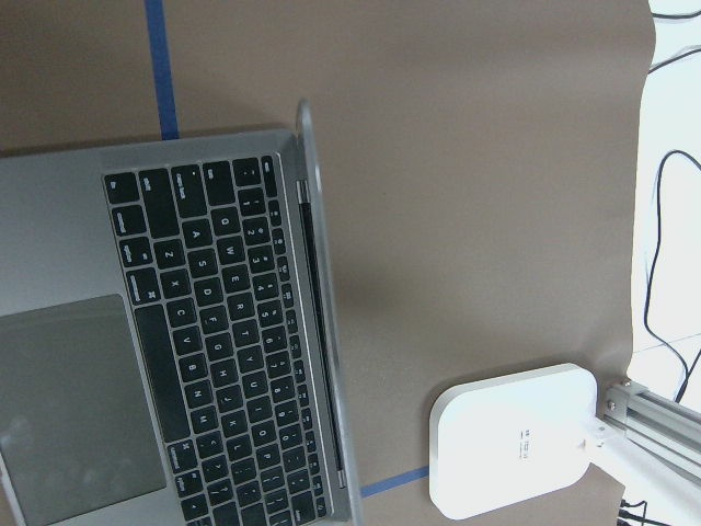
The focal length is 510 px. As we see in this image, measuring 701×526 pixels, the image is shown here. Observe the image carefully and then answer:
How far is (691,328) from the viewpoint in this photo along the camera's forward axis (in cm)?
68.9

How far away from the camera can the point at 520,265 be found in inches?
16.91

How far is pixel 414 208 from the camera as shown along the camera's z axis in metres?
0.384

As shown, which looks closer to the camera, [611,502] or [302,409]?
[302,409]

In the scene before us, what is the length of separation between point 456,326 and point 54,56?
1.086 ft

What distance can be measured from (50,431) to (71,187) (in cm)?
15.1

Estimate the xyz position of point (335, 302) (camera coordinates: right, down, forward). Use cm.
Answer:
(-1.1, 2.8, 37.4)

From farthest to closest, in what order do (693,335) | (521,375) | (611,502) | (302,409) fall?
1. (693,335)
2. (611,502)
3. (521,375)
4. (302,409)

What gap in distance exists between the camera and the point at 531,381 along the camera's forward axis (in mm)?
440

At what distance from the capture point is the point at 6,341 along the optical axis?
0.973 feet

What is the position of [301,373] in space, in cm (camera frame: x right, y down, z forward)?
(-3.5, 7.8, 36.7)

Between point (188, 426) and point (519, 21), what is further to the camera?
point (519, 21)

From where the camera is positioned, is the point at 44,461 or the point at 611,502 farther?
the point at 611,502

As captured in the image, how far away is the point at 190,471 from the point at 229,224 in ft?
0.560

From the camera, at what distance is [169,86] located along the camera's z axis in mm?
308

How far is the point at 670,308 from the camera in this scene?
0.667 metres

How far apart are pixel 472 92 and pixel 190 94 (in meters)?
0.205

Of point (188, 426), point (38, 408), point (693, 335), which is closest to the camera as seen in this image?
point (38, 408)

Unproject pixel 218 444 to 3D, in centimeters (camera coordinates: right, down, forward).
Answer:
(-9.1, 12.3, 35.0)

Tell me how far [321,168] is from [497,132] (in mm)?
148

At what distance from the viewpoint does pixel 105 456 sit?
32.5 cm

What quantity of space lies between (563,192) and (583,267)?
7.4 centimetres

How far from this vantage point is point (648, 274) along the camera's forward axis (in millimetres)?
641
